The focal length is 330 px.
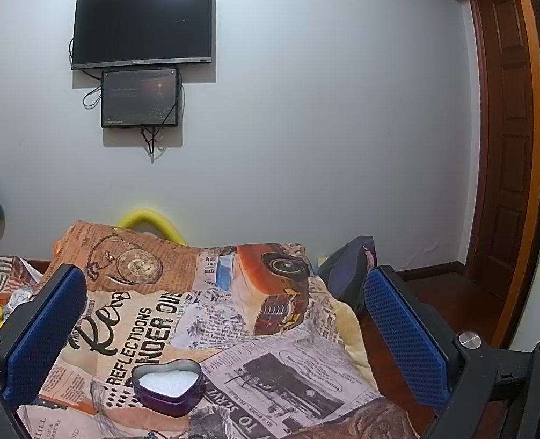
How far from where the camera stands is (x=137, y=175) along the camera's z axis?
5.188ft

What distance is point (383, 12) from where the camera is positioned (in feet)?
5.232

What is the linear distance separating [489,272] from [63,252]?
2.259 meters

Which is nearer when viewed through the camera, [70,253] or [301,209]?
[70,253]

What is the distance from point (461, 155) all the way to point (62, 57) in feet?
8.163

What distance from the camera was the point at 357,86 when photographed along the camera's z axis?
1.677 m

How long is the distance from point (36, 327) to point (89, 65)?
66.07 inches

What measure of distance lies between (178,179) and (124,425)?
1407 millimetres

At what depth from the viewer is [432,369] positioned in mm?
77

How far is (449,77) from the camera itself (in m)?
1.778

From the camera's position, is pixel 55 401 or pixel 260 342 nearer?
pixel 55 401

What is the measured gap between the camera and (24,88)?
1.324 m

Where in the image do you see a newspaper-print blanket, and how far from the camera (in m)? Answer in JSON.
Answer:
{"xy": [147, 321], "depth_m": 0.578}

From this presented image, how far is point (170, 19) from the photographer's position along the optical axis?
1.342 metres

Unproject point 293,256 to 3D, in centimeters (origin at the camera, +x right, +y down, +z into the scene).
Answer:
(7.5, 11.4, 103.3)

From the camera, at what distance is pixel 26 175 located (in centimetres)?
145.1

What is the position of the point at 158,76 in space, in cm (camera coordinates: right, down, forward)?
(-52.0, -67.7, 140.6)
